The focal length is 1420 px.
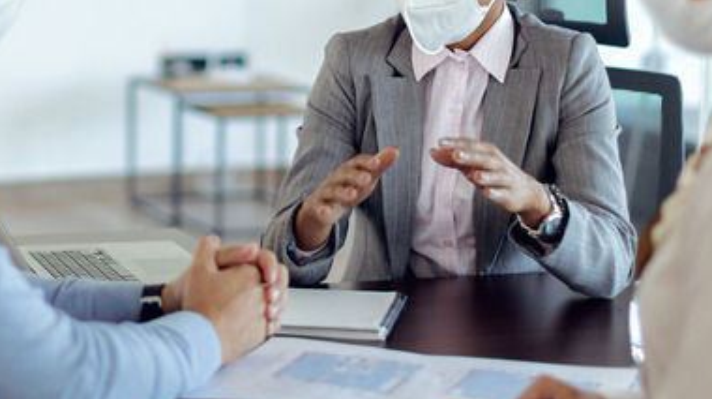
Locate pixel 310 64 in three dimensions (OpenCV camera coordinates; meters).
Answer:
(-0.23, -0.68, 7.12)

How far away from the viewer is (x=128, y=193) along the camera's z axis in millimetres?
6818

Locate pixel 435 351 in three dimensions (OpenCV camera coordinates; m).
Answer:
(0.09, 0.17, 1.64)

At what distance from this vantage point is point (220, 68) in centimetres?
659

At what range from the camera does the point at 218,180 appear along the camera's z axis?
5929 mm

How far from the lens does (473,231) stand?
2217 mm

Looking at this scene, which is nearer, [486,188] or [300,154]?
[486,188]

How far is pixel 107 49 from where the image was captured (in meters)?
6.79

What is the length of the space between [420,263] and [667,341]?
1.07 m

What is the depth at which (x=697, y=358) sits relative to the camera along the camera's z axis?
43.7 inches

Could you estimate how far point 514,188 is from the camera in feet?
6.21

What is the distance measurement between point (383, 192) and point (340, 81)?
208mm

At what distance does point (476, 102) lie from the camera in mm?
2262

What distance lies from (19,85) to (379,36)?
461cm

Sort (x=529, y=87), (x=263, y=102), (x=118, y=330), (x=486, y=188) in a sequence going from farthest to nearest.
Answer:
(x=263, y=102) → (x=529, y=87) → (x=486, y=188) → (x=118, y=330)

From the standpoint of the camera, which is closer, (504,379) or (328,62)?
(504,379)

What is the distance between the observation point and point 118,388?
133 centimetres

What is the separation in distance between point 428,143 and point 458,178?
0.08 meters

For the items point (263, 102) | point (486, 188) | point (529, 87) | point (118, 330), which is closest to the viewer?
point (118, 330)

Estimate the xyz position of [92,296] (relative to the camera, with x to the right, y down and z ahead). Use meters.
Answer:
(-0.32, 0.12, 1.72)

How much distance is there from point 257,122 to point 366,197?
15.7 ft

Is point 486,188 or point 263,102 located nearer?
point 486,188

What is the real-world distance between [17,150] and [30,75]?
0.37 m
